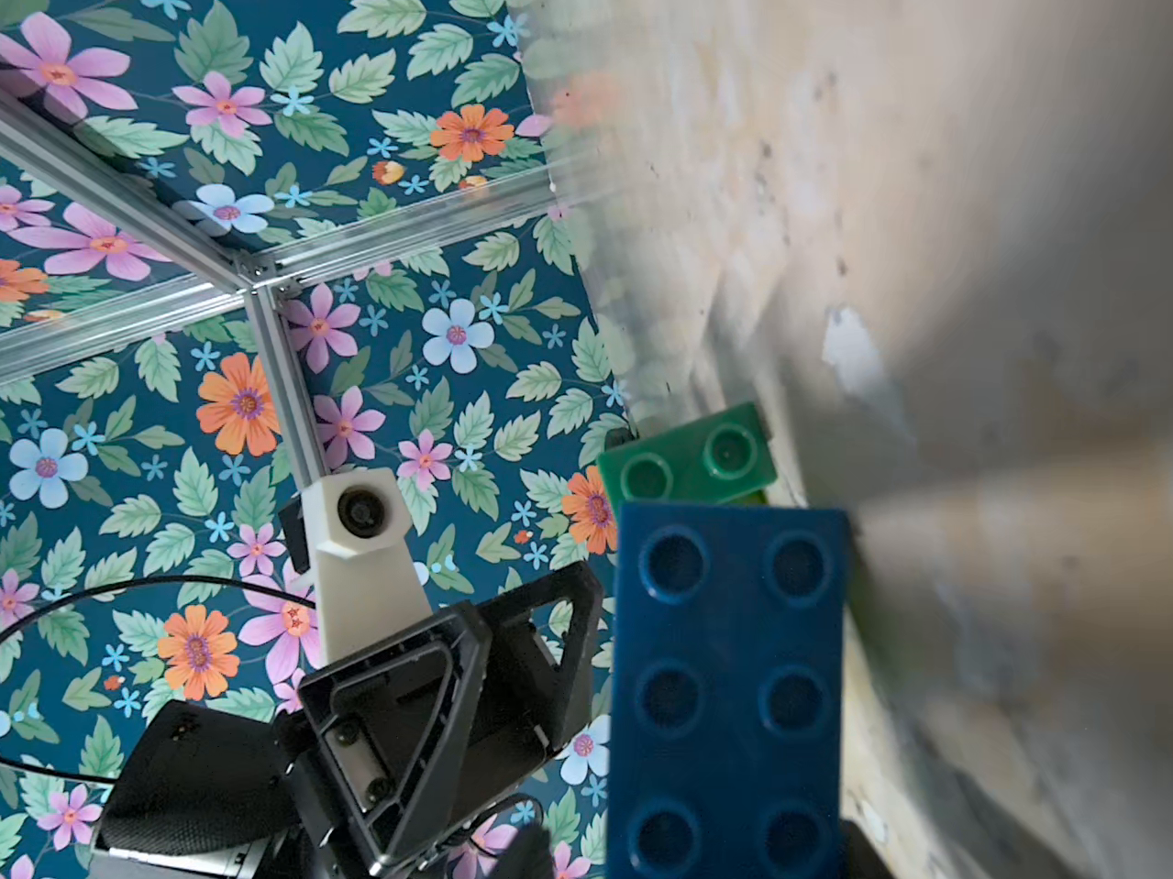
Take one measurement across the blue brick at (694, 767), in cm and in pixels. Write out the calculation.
Physical size ≈ 2.9 cm
Edge pixels: (610, 765), (840, 772)
Size in pixels = √((840 - 610)² + (772 - 765)²) = 230 px
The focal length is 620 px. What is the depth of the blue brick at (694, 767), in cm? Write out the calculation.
Distance = focal length · physical size / size in pixels = 620 · 2.9 / 230 = 7.8 cm
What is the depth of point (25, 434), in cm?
74.3
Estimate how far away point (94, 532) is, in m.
0.742
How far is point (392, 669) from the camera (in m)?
0.211
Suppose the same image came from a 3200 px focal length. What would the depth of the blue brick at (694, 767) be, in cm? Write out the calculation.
Distance = focal length · physical size / size in pixels = 3200 · 2.9 / 230 = 40.3 cm
